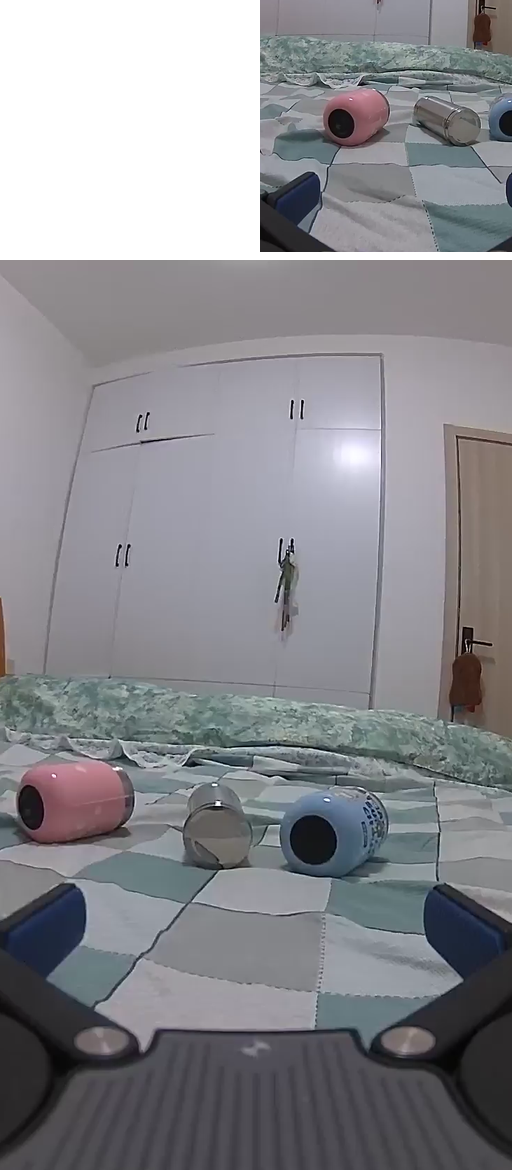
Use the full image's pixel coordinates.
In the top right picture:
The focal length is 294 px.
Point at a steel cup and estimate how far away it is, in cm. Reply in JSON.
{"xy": [447, 121], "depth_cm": 45.7}
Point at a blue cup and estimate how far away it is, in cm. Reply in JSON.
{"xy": [510, 117], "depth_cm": 46.8}
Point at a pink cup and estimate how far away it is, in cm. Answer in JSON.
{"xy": [356, 117], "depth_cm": 41.7}
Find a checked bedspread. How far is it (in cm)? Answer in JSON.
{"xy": [375, 185], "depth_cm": 29.1}
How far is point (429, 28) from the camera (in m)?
2.204
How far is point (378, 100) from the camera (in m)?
0.480
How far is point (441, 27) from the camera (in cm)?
220.4
